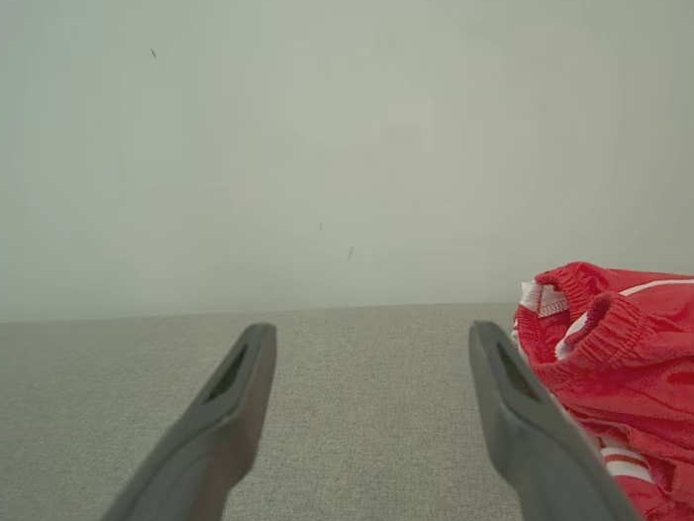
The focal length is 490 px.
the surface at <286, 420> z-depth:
30 cm.
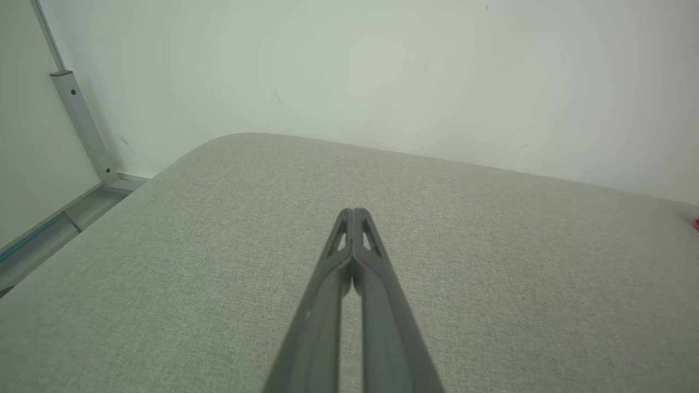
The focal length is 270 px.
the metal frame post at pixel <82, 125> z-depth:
61 cm.
